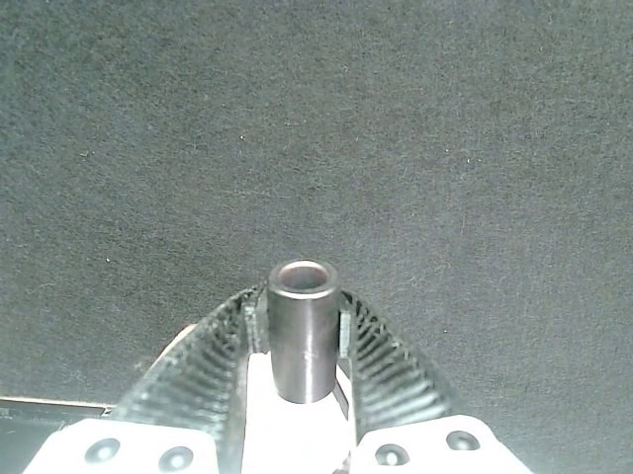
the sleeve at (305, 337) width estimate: 1.9 centimetres
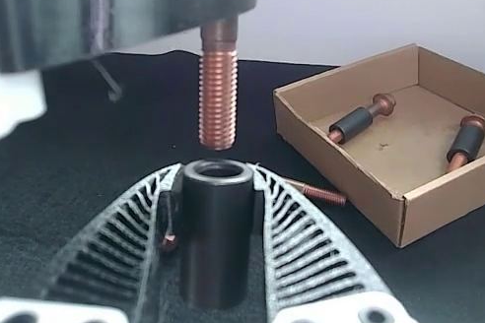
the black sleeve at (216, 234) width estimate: 1.9 centimetres
